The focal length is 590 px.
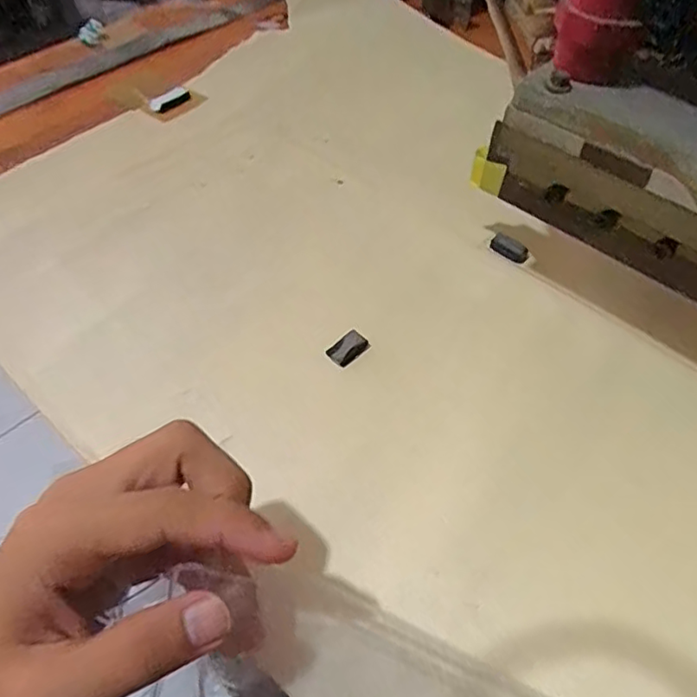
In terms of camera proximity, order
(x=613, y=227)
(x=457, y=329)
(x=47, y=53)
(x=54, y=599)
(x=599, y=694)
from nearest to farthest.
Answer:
(x=54, y=599)
(x=599, y=694)
(x=613, y=227)
(x=457, y=329)
(x=47, y=53)

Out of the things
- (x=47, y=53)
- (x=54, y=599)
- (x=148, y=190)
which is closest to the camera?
(x=54, y=599)

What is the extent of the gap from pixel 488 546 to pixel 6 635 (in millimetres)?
188

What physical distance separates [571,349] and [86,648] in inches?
10.94

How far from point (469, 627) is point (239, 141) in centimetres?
36.9

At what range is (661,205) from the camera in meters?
0.263

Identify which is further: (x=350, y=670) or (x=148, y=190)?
(x=148, y=190)

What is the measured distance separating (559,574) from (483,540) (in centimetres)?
3.4

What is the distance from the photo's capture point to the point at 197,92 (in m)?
0.520

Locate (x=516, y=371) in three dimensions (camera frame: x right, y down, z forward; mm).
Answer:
(93, 13, 329)

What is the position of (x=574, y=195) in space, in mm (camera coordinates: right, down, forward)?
(114, -77, 300)

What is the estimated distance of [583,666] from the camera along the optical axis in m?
0.241

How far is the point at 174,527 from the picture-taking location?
0.613 feet

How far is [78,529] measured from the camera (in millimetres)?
185

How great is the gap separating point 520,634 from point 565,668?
21 mm

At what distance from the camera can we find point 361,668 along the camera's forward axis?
0.241m

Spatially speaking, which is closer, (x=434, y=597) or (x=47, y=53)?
(x=434, y=597)

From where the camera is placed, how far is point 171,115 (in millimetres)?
507

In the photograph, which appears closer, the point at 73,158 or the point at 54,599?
the point at 54,599

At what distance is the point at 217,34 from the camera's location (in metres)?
0.613

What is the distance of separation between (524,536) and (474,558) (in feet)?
0.083

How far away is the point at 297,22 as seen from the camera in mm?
567

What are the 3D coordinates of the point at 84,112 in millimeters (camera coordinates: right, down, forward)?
(-240, -215, 539)
